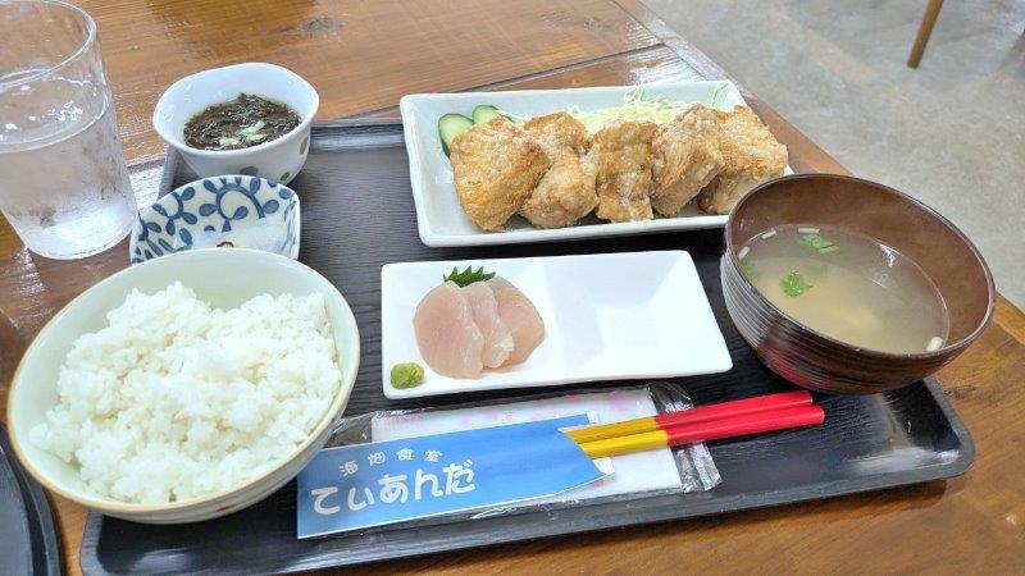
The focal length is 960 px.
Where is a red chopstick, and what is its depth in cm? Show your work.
Position in the image: (692, 416)
Endpoints: (572, 437), (810, 396)
Apparent size = sqrt((810 - 572)**2 + (437 - 396)**2) = 242 px
Real size ~ 11.1 cm
Distance = focal length * real size / apparent size = 960 * 11.1 / 242 = 44.0 cm
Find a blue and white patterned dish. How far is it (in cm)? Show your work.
Position in the image: (219, 218)
Endpoints: (132, 231), (297, 209)
Apparent size = sqrt((297 - 132)**2 + (231 - 209)**2) = 166 px
Real size ~ 8.7 cm
Distance = focal length * real size / apparent size = 960 * 8.7 / 166 = 50.3 cm
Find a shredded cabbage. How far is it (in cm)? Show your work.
Position in the image: (636, 108)
Endpoints: (500, 113), (723, 95)
Apparent size = sqrt((723 - 500)**2 + (113 - 95)**2) = 224 px
Real size ~ 14.6 cm
Distance = focal length * real size / apparent size = 960 * 14.6 / 224 = 62.6 cm
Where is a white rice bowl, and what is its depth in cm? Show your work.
Position in the image: (190, 393)
Endpoints: (33, 442), (333, 350)
Apparent size = sqrt((333 - 33)**2 + (442 - 350)**2) = 314 px
Real size ~ 12.8 cm
Distance = focal length * real size / apparent size = 960 * 12.8 / 314 = 39.1 cm
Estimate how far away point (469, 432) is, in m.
0.429
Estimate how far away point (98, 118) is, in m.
0.481
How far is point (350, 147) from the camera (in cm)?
58.8
